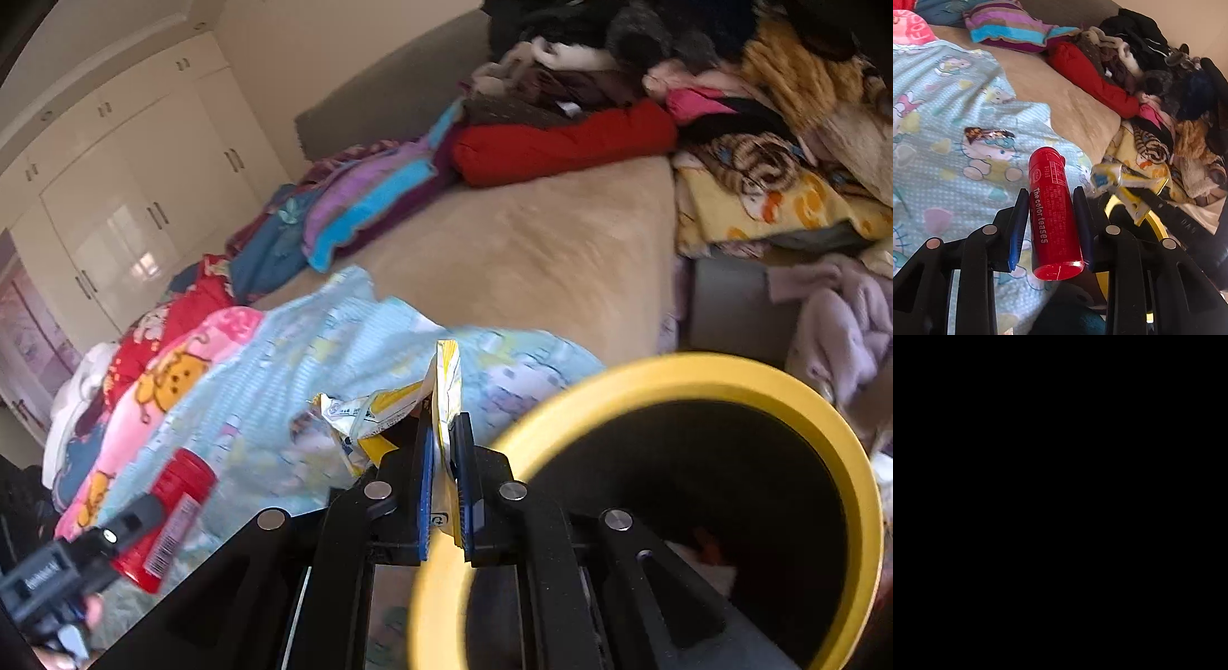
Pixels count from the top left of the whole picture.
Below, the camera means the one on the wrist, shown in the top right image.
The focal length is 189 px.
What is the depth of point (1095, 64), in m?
0.785
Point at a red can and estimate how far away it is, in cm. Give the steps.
Pixel: (1052, 216)
Edges: (1030, 215), (1074, 212)
Apparent size = sqrt((1074 - 1030)**2 + (215 - 212)**2) = 44 px
Physical size ~ 2.4 cm
Depth = focal length * physical size / apparent size = 189 * 2.4 / 44 = 10.3 cm
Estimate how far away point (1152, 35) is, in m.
0.849
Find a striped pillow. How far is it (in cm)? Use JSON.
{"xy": [1012, 29], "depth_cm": 59.2}
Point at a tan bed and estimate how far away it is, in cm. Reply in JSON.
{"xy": [1058, 93], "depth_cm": 61.0}
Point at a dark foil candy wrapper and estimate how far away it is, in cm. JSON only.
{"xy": [988, 133], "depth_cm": 29.3}
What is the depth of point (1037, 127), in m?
0.365
